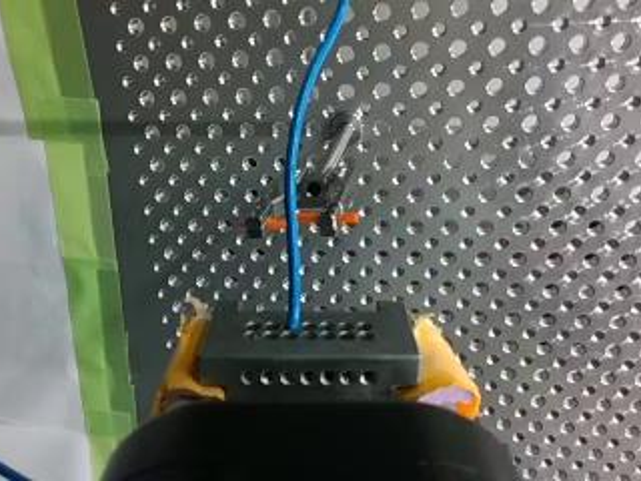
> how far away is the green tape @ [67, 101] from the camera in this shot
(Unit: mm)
Depth: 370 millimeters.
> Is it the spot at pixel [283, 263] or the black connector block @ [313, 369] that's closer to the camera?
Pretty sure it's the black connector block @ [313, 369].
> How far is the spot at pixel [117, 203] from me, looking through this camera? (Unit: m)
Its depth is about 0.390 meters.
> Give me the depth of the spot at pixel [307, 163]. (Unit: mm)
362 millimeters from the camera.
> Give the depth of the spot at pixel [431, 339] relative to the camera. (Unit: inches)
It's 4.9 inches away.
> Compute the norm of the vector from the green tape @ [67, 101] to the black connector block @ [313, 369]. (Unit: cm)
That's roughly 32.3 centimeters.
